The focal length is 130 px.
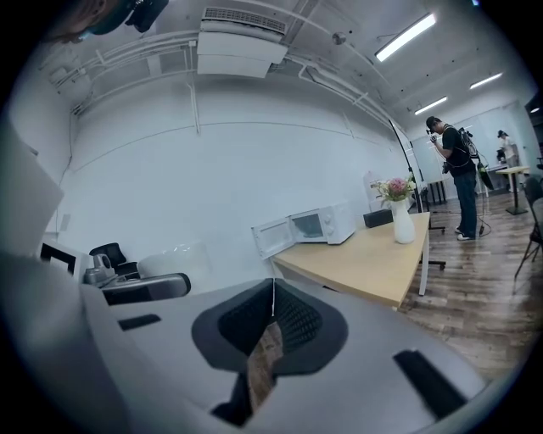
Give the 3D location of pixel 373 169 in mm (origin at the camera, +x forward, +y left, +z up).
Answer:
(2282, -2182, 1042)

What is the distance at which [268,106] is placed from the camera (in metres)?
1.418

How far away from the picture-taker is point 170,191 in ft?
3.057

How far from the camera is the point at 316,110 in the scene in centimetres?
179.7

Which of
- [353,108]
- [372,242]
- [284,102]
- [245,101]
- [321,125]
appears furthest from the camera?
[353,108]

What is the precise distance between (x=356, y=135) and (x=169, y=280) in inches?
133.27

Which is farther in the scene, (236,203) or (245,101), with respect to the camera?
(245,101)

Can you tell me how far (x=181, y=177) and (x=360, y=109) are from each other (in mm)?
4595

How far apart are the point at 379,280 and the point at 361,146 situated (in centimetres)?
295.5

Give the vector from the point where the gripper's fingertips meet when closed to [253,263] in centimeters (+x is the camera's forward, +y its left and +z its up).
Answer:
(103.7, 18.1, -37.9)

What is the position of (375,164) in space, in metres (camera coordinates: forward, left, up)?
(2.356, -2.325, 1.189)

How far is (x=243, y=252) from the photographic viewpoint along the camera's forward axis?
1.121 meters

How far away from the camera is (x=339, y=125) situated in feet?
6.546

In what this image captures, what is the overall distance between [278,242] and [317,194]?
87.0cm

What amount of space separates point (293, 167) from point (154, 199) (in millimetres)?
1440

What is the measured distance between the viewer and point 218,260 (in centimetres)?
103.1

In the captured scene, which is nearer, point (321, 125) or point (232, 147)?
point (232, 147)

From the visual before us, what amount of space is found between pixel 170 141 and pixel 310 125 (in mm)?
1843

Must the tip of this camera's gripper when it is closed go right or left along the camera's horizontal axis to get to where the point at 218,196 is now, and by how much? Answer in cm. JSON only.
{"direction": "left", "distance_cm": 48.7}

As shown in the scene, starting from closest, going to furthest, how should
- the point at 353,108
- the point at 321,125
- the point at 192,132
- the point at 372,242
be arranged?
the point at 372,242 → the point at 192,132 → the point at 321,125 → the point at 353,108

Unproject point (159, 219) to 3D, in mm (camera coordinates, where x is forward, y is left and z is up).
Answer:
(875, 959, -19)

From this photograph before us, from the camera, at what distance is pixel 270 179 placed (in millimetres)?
1303

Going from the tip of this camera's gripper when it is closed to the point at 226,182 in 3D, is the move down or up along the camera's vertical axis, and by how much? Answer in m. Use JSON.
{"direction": "up", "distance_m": 0.371}

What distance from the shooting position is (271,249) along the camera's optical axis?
3.172ft

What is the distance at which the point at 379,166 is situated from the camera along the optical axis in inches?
96.59

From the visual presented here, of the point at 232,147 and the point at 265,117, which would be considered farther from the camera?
the point at 265,117

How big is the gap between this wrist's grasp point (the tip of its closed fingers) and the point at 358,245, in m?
0.751
